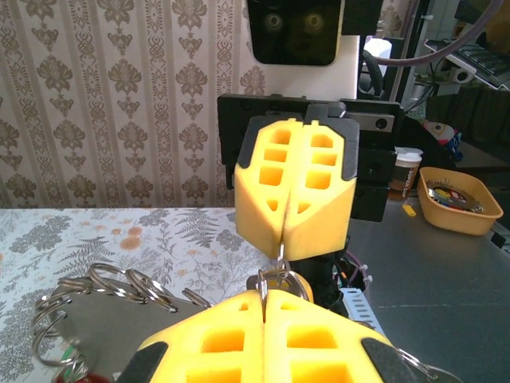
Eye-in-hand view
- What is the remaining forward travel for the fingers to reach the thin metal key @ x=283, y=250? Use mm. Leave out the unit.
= 24
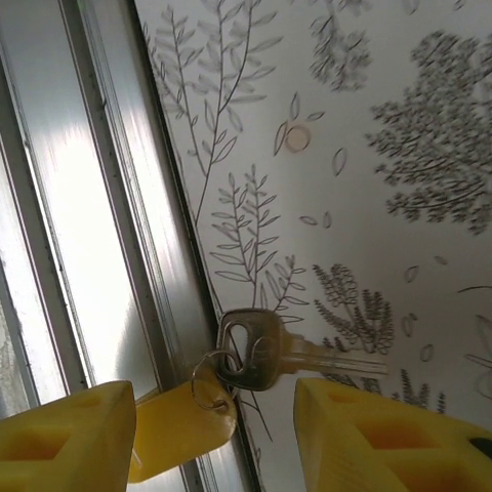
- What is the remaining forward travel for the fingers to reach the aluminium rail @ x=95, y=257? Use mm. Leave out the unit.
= 43
